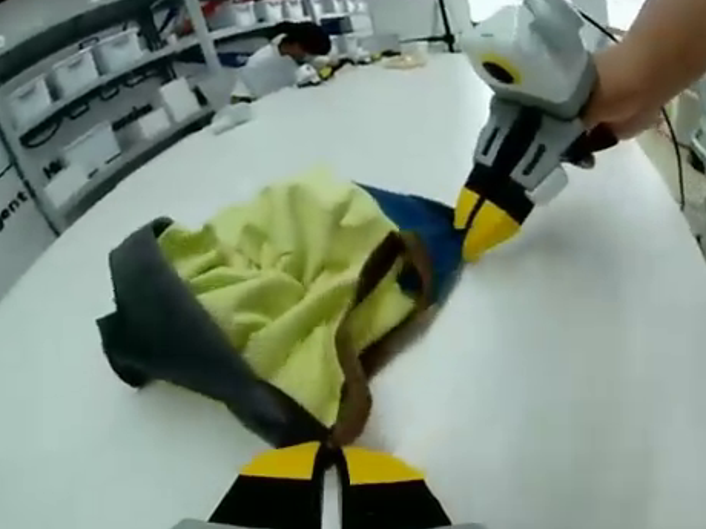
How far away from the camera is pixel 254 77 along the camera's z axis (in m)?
1.290

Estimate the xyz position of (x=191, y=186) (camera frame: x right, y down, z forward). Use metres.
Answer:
(-0.278, -0.143, 0.508)

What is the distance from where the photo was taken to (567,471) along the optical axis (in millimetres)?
113

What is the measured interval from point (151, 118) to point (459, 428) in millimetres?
2409

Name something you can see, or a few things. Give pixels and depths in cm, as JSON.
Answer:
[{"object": "crumpled garment", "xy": [280, 279], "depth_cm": 21.0}, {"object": "person", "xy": [295, 45], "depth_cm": 143.9}, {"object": "round white table", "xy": [571, 394], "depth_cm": 14.4}]

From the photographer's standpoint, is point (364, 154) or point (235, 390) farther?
point (364, 154)

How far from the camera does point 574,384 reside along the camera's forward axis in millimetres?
148

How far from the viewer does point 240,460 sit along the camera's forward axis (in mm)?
151

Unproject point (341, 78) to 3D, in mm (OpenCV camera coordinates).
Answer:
(-33, -718, 1112)

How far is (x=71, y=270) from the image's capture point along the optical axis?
1.329 feet

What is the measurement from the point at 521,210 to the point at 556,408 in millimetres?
128

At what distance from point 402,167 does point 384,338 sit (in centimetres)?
24.5

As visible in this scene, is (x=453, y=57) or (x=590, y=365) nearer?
(x=590, y=365)

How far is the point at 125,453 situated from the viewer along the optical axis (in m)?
0.156

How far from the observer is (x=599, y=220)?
25.1 centimetres

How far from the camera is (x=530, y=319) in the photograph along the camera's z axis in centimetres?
18.9

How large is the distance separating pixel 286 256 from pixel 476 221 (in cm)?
14.0

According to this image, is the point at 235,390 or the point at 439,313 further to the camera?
the point at 439,313
